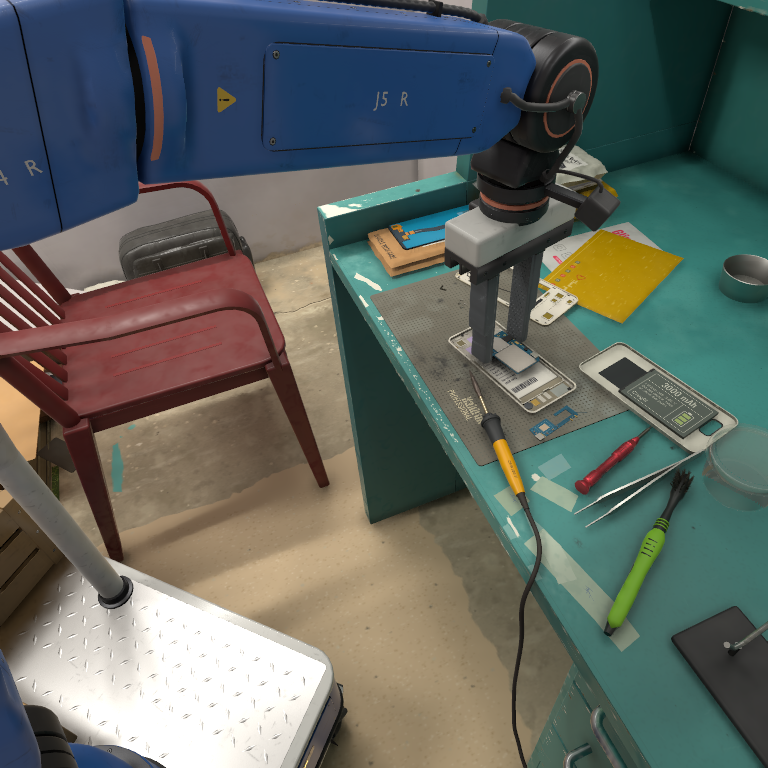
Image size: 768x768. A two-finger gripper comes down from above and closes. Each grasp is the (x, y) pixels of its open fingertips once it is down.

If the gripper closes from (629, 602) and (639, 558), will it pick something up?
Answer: No

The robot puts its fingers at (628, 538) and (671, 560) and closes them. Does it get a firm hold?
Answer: Yes

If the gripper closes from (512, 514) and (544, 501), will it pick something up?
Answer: No

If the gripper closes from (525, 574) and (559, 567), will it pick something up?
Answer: No

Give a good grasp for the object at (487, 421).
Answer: [[487, 466], [523, 460]]

